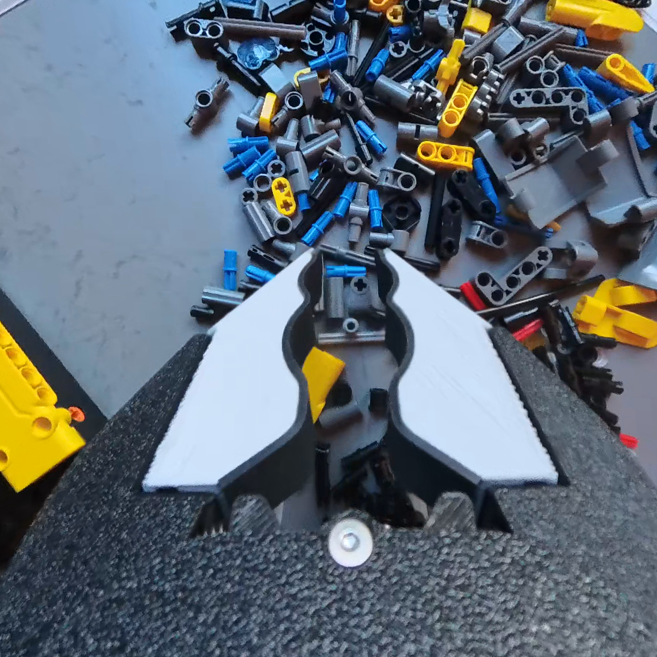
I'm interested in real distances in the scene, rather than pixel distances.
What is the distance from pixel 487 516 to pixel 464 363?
31 millimetres

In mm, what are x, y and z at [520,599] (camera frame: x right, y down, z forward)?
(23, 32, 48)

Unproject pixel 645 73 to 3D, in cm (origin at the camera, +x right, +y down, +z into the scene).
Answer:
(13.3, -10.7, 14.3)

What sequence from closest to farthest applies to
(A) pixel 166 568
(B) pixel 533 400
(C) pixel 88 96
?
(A) pixel 166 568
(B) pixel 533 400
(C) pixel 88 96

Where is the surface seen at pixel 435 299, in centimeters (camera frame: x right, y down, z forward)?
(3.0, -0.9, 10.5)

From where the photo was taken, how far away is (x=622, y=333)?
151 mm

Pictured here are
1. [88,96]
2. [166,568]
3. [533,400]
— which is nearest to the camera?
[166,568]

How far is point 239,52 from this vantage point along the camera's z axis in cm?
15.2

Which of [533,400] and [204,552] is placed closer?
[204,552]

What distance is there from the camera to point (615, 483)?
0.06m

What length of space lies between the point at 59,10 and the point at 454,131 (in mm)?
172

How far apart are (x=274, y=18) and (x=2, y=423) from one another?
17.5 cm

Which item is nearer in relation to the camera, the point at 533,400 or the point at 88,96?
the point at 533,400

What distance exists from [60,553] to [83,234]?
13.9cm

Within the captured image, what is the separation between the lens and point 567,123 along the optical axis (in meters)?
0.14

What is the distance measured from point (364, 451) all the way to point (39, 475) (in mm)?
107

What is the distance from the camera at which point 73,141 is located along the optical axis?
0.16 meters

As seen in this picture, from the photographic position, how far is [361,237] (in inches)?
6.17

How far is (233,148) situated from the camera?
0.15 metres

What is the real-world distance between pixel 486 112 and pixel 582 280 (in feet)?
0.26

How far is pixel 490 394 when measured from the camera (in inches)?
3.08

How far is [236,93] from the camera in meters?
0.16
